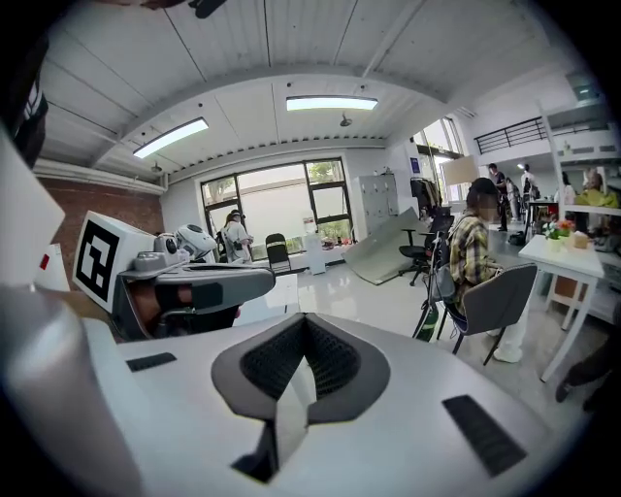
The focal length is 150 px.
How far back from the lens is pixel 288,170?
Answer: 3376 mm
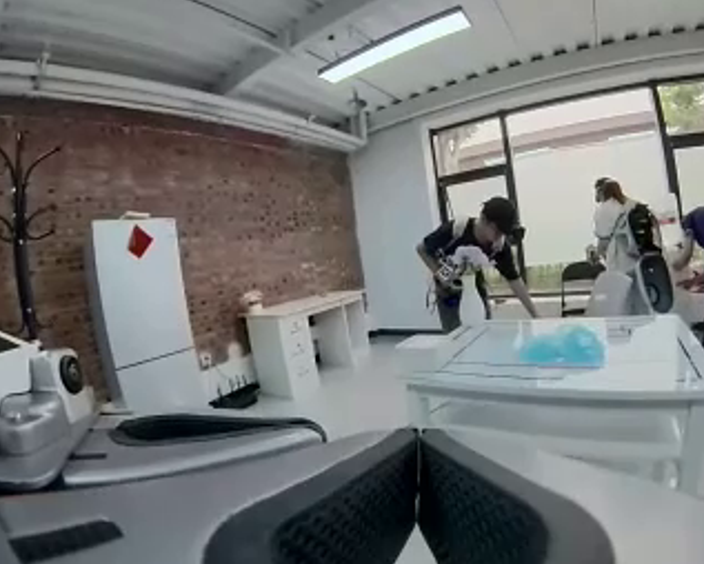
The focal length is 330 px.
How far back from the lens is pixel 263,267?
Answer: 3423 mm
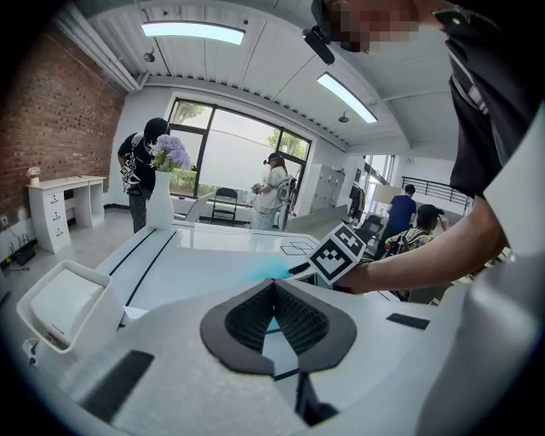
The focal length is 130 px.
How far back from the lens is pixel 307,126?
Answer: 2801 mm
